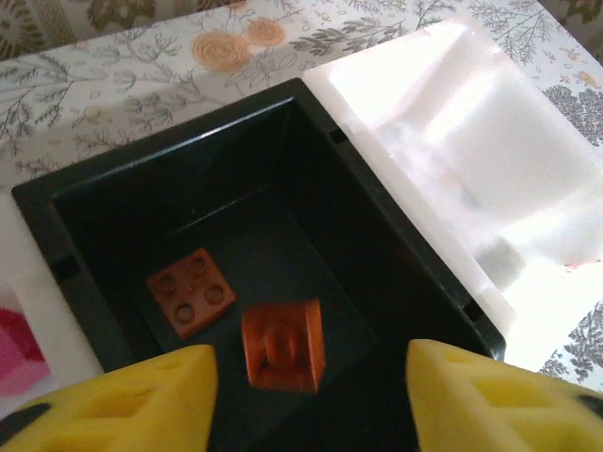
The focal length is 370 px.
Question: How far into the scene is point <274, 119>, counting from the camera?
(A) 16 centimeters (B) 2 centimeters (C) 8 centimeters (D) 4 centimeters
Answer: A

Question: Which is closer to the camera if you compare point <102, 407> and the black container at <169, 179>?
(A) point <102, 407> (B) the black container at <169, 179>
Answer: A

Question: Is point <467, 122> nearer to the camera than point <208, 121>, or the other way round?
(A) point <208, 121> (B) point <467, 122>
Answer: A

Question: What's the camera's distance to point <329, 421>?
(A) 29 centimeters (B) 18 centimeters (C) 12 centimeters (D) 7 centimeters
Answer: B

Question: Say how far point <59, 176> is from the black container at <169, 179>.
Answer: 4 centimeters

Question: Farther one, point <181, 99> or point <59, 176>?
(A) point <181, 99> (B) point <59, 176>
Answer: A

